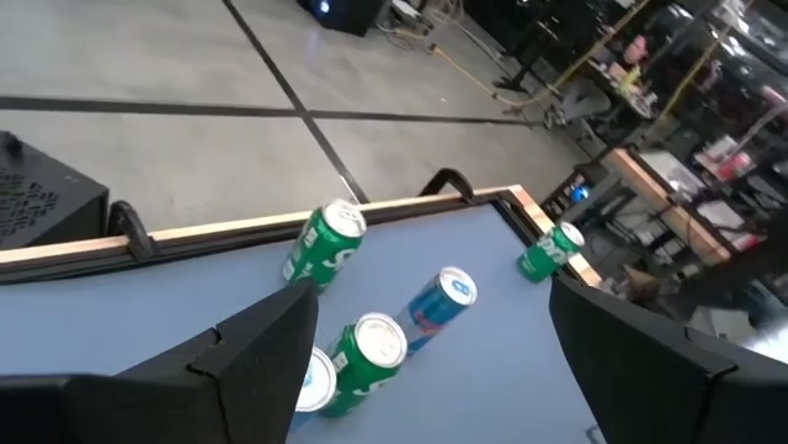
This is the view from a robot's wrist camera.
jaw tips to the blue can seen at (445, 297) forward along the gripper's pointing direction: 0.30 meters.
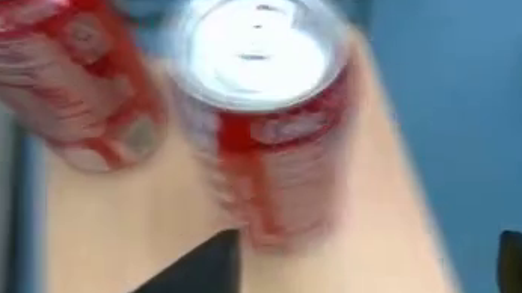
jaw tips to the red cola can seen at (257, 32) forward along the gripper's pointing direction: 0.06 meters.
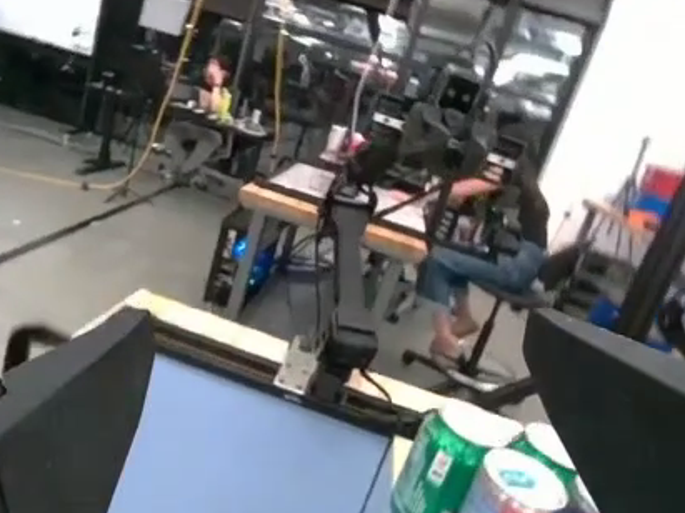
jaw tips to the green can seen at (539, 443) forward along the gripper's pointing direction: 0.21 meters.
